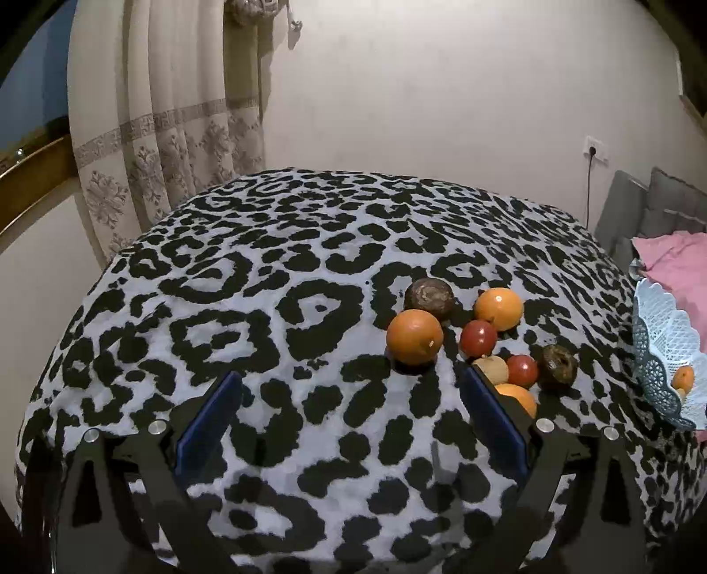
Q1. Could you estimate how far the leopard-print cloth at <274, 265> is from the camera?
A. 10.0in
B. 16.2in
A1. A

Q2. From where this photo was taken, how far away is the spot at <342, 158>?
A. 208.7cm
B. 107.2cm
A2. B

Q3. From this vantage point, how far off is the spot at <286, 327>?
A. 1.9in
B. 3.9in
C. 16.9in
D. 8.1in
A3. D

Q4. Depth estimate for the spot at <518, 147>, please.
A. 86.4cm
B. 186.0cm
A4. A

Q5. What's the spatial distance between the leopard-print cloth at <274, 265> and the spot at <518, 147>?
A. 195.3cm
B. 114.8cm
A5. B

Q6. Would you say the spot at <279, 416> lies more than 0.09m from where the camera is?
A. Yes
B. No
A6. A

